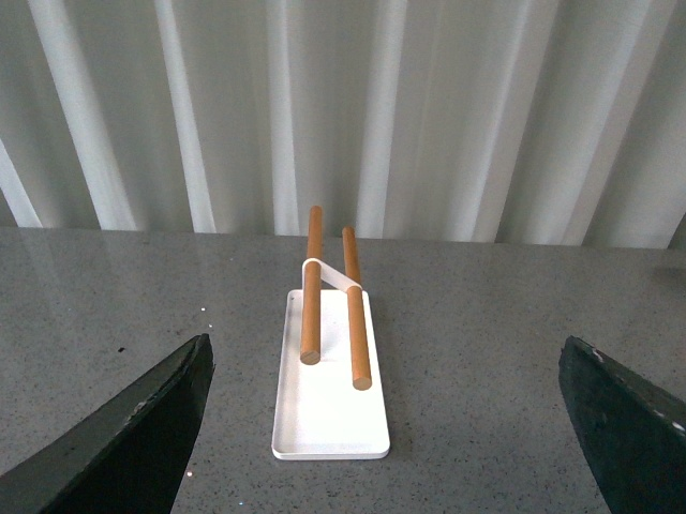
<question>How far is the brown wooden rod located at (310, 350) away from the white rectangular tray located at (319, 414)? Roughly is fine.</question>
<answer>14cm</answer>
